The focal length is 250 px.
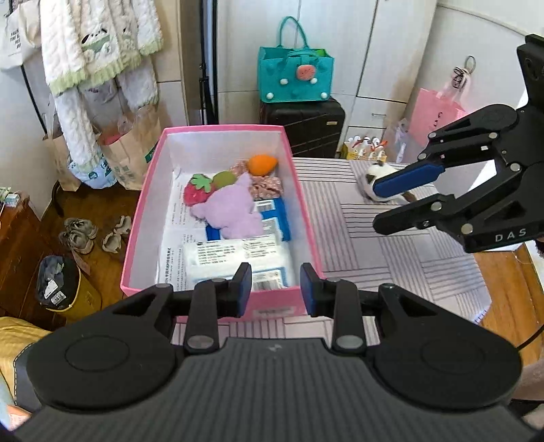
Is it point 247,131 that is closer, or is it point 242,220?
point 242,220

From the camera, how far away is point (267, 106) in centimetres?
98.2

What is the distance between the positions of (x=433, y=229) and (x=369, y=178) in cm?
17.8

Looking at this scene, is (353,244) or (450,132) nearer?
(450,132)

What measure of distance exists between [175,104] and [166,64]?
23.7 centimetres

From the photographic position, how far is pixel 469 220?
10.9 cm

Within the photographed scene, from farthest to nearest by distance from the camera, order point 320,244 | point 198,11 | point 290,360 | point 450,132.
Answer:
point 198,11 → point 320,244 → point 450,132 → point 290,360

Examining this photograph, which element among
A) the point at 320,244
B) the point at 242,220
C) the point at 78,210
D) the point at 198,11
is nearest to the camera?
the point at 242,220

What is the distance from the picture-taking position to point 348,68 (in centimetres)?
105.2

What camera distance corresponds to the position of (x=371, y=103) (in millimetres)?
1217

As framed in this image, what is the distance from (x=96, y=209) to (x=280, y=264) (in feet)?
4.399

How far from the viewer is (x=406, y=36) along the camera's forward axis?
2.977 feet

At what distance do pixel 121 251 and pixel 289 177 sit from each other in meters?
1.022

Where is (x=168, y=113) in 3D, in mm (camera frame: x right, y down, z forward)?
(-568, -522, 1217)

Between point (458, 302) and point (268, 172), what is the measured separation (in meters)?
0.423

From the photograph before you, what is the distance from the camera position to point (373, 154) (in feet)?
4.387

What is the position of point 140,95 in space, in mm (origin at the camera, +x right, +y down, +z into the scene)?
(-631, -544, 998)

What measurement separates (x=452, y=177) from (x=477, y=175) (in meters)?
0.159

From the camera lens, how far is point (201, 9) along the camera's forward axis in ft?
2.811

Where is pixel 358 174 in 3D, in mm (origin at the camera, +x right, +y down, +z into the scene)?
(185, -79, 530)

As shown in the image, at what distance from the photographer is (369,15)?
2.730 ft

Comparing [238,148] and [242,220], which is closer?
[242,220]

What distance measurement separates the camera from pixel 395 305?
3.20 inches
